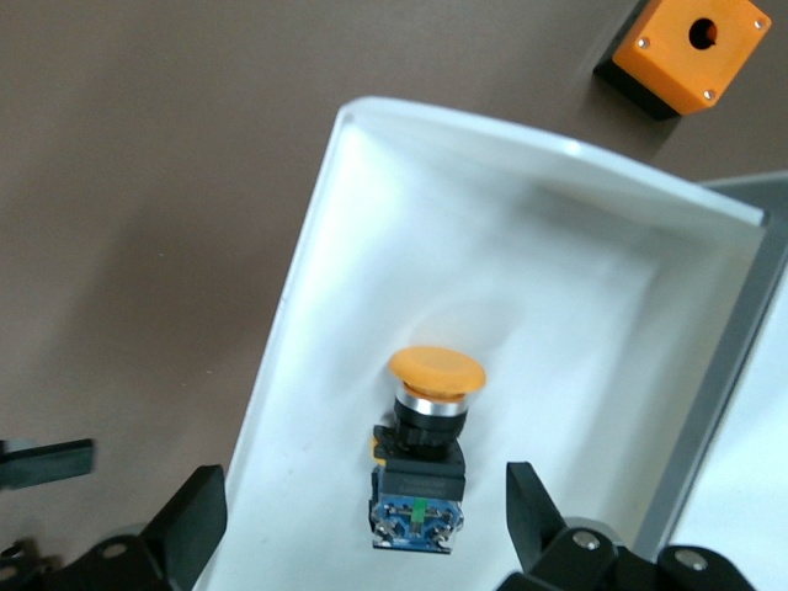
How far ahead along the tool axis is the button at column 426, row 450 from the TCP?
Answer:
2.5cm.
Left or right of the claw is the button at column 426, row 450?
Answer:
Right.
